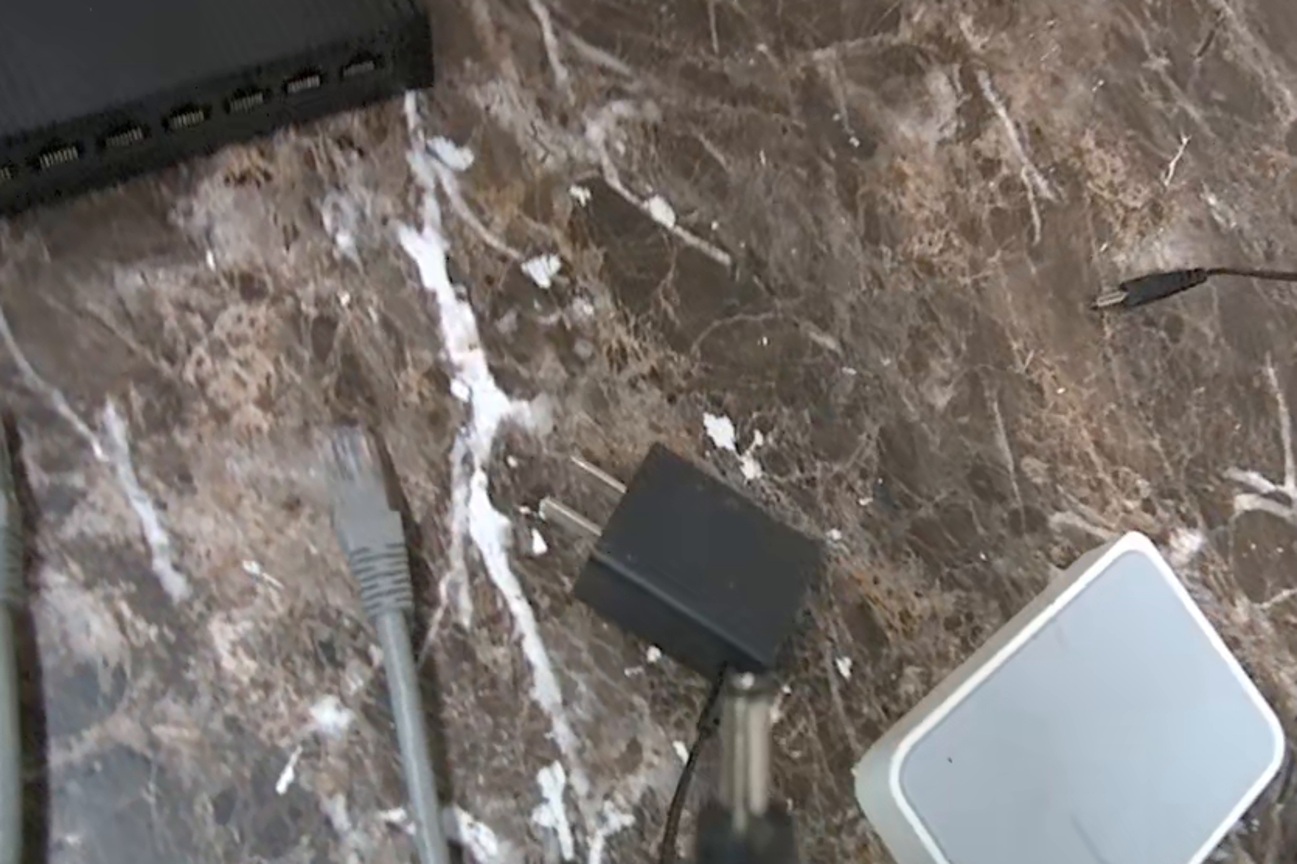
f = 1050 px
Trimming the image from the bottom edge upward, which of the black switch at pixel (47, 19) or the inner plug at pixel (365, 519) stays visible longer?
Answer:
the black switch
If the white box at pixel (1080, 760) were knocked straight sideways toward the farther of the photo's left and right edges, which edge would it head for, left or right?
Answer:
left
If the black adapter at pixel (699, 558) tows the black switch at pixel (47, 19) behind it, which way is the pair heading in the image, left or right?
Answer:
right
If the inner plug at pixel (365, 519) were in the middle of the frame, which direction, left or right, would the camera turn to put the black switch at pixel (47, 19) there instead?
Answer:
left
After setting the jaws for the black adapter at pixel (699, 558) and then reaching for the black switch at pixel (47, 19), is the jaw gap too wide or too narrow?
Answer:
too narrow
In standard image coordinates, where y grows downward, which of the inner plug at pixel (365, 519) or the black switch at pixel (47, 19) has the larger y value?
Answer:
the inner plug
